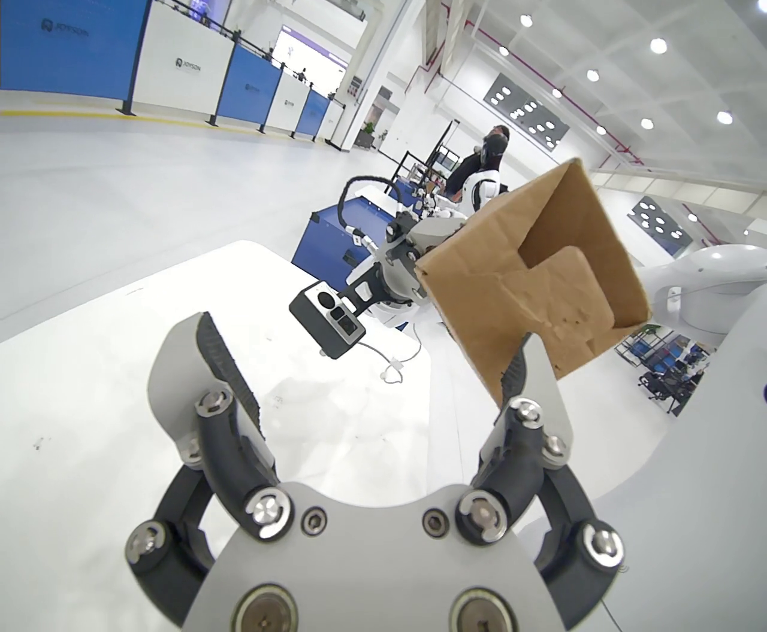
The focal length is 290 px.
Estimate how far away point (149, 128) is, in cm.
269.1
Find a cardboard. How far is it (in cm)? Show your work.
Location: (541, 262)
Edges: (449, 328), (619, 241)
Apparent span = √((619 - 449)² + (328 - 241)²) = 191 px
Real span ≈ 8.0 cm
Depth = focal length · real span / apparent span = 290 · 8.0 / 191 = 12.1 cm
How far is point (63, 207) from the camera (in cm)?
139.3
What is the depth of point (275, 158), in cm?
405.9
